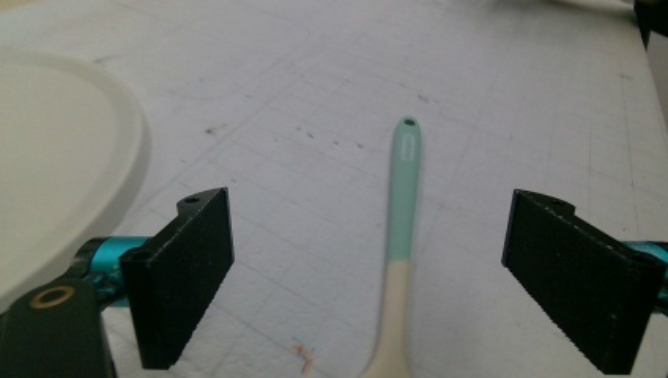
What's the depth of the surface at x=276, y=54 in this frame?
27.0 cm
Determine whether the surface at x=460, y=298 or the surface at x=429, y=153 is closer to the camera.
the surface at x=460, y=298
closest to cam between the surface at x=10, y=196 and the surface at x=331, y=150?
the surface at x=10, y=196
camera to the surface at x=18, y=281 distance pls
12.1 cm
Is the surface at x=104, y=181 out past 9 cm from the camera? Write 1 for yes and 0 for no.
1
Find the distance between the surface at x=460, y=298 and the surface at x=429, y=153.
9.2 cm
